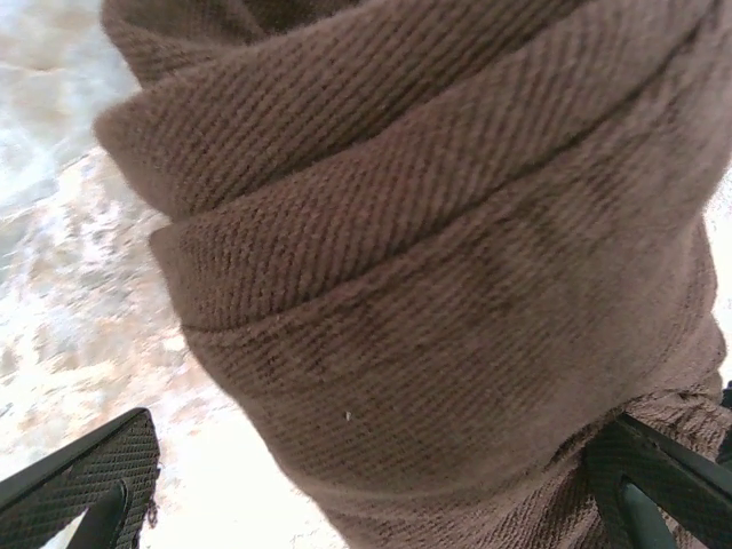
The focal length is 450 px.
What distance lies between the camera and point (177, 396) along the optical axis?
0.134m

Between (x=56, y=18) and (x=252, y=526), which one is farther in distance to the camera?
(x=252, y=526)

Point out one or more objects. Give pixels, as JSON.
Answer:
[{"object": "pants", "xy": [435, 286]}]

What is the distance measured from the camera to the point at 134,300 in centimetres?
12.2

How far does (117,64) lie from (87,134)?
0.059 feet

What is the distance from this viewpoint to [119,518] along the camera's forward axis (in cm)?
8.3

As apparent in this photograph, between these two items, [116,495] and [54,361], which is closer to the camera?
[116,495]

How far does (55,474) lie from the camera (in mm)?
67

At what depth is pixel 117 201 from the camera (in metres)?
0.113

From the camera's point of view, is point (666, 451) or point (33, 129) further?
point (33, 129)

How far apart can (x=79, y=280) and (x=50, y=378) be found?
0.028 m

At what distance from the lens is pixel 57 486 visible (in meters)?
0.067

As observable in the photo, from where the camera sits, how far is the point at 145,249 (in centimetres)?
11.9

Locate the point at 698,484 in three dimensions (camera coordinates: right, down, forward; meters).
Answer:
(0.048, 0.029, 0.063)

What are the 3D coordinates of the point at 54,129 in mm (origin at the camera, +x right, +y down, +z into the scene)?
(-73, -35, 104)

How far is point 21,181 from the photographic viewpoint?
0.104 metres
